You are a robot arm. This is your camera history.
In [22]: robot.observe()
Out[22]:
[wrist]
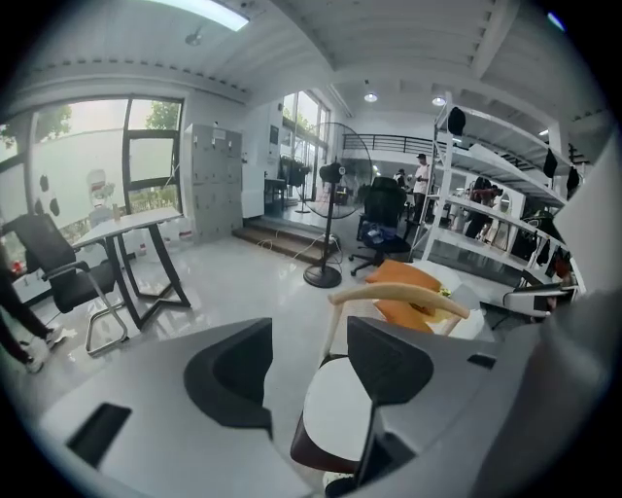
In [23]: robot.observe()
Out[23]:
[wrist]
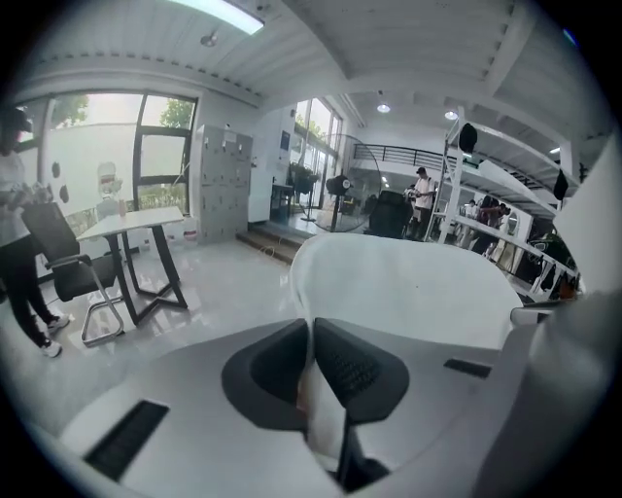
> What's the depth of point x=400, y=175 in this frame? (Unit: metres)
approximately 7.26 meters
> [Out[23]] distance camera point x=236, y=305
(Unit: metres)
approximately 1.28 meters
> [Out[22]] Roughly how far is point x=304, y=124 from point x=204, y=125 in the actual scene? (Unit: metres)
approximately 4.47 meters
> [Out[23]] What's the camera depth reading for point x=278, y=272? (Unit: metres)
approximately 1.94 meters
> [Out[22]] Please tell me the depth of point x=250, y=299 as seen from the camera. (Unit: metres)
approximately 1.30 meters
